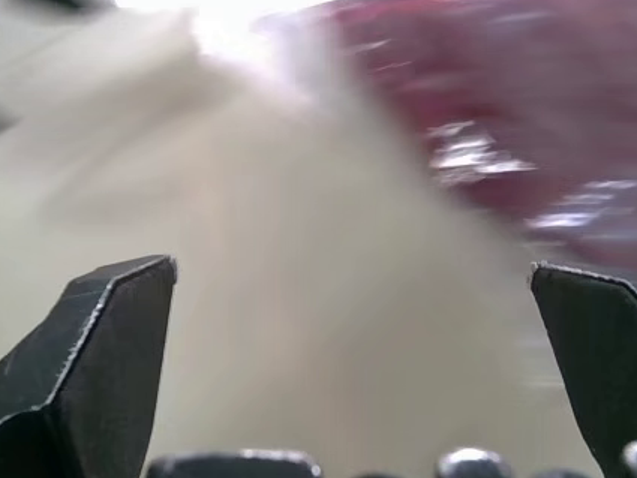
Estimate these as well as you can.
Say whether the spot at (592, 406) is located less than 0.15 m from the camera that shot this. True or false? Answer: True.
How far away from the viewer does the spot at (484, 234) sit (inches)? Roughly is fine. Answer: The spot at (484, 234) sits about 8 in away.
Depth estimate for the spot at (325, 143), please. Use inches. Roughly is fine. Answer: Close to 10 in.
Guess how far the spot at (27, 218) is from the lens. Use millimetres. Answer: 274 mm.
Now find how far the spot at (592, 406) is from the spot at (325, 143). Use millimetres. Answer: They're about 189 mm apart.
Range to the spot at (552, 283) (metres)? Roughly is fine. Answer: I'd say 0.10 m.
